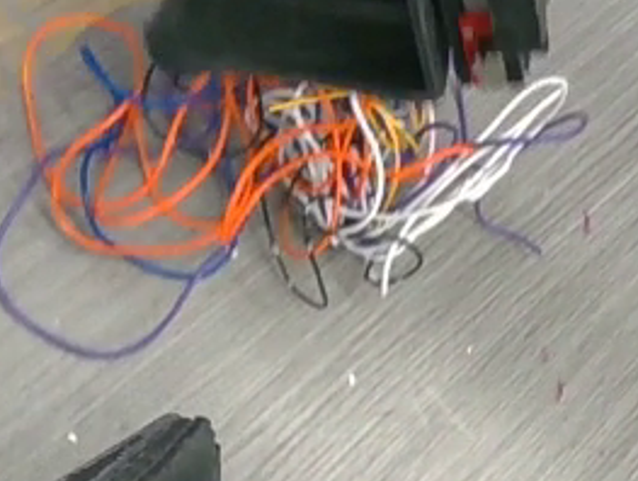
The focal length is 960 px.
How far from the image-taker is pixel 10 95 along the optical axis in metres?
0.33

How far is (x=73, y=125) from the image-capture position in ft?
1.08

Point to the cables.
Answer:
[280,178]

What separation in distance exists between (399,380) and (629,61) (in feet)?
0.61

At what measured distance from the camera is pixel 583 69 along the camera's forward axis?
40.8 cm

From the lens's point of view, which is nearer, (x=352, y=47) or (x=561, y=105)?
(x=352, y=47)

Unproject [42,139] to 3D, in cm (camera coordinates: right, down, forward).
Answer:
(-8.7, -3.1, 32.6)

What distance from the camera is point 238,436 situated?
323mm

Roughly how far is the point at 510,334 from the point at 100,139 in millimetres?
164

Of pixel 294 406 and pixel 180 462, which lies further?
pixel 294 406

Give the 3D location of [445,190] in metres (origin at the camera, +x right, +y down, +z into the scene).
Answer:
(0.049, -0.019, 0.365)

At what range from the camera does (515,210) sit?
380 millimetres

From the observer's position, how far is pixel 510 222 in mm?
378

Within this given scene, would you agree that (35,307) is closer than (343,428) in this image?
Yes

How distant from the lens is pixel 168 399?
1.046ft

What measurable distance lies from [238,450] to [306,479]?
26 mm

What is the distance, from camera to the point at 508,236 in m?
0.38

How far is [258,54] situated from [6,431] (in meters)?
0.14
